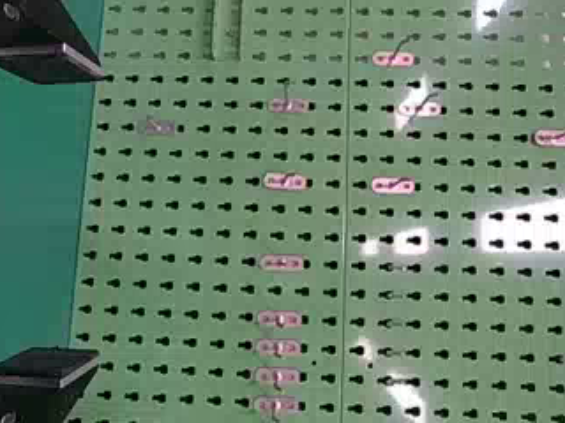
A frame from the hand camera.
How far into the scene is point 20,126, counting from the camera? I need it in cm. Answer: Close to 54.9 cm.
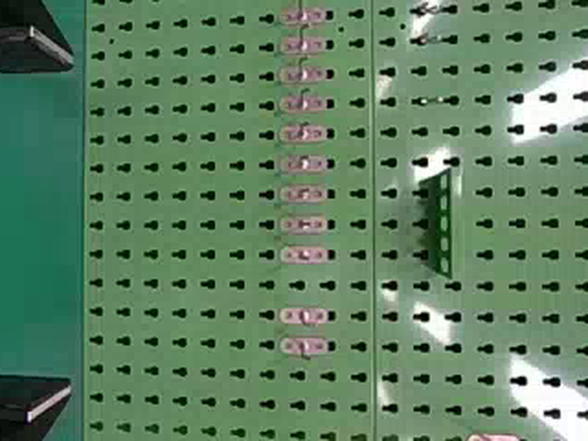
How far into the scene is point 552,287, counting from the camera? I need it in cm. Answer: Close to 67.1 cm.
